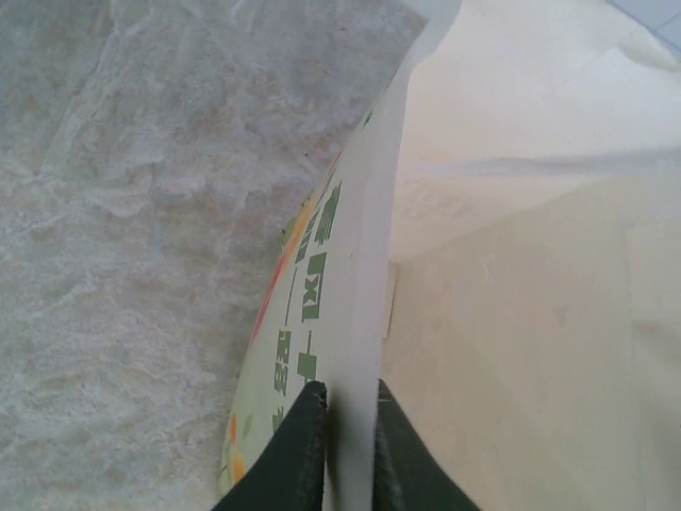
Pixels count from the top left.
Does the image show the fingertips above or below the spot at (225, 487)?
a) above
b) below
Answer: a
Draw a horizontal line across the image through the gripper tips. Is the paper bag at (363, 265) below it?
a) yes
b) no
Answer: b
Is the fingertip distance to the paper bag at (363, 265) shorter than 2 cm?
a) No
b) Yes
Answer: a
